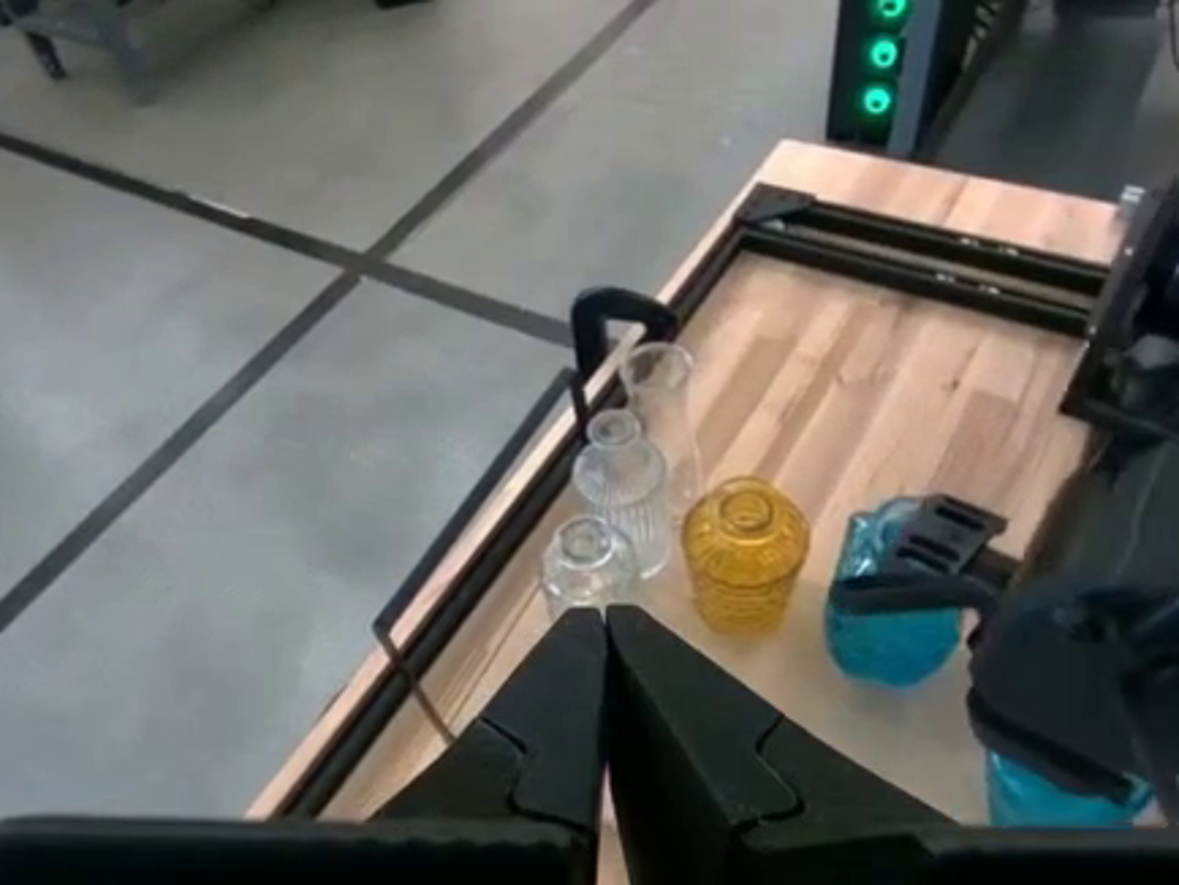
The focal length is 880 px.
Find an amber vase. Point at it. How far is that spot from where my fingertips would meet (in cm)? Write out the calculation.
Where the fingertips would meet: pixel (611, 649), depth ≈ 11.0 cm
Amber vase: pixel (745, 552), depth ≈ 48.8 cm
Forward = object depth − fingertip depth = 48.8 − 11.0 = 37.8 cm
Right of the fingertips ≈ 11.0 cm
Down from the fingertips ≈ 1.2 cm
Distance = √(forward² + right² + down²) = √(37.8² + 11.0² + 1.2²) = 39.4 cm
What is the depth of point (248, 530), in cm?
185.7
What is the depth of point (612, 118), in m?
2.642
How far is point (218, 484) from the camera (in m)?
1.946
